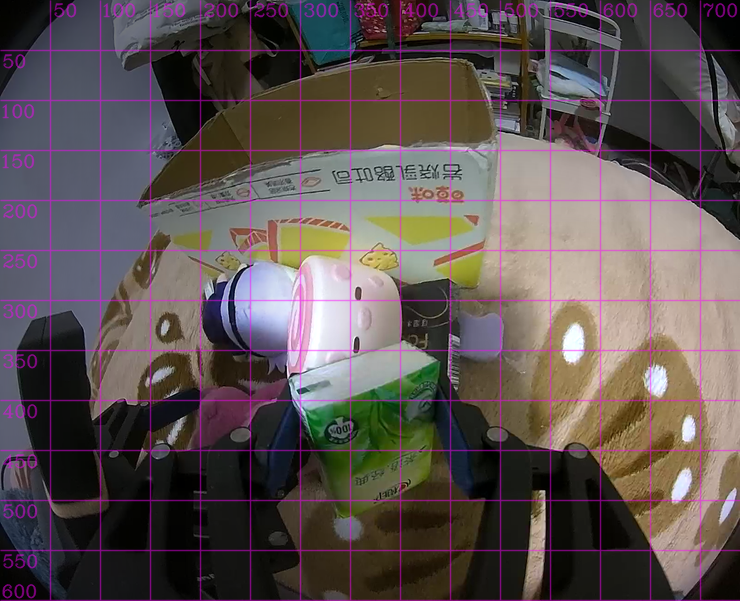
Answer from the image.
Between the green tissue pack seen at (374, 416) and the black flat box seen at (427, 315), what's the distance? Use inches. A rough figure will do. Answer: Around 3 inches.
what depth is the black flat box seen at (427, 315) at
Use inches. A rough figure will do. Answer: Around 6 inches.
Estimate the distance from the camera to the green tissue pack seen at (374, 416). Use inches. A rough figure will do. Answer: Around 4 inches.
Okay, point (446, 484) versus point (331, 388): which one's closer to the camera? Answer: Point (331, 388).
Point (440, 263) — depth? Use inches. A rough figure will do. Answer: Around 7 inches.
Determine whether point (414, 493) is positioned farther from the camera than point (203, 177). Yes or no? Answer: No.
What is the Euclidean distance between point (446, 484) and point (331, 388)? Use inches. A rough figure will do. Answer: Around 4 inches.
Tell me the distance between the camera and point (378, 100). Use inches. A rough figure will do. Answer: Around 8 inches.
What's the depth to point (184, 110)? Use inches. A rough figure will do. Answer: Around 25 inches.
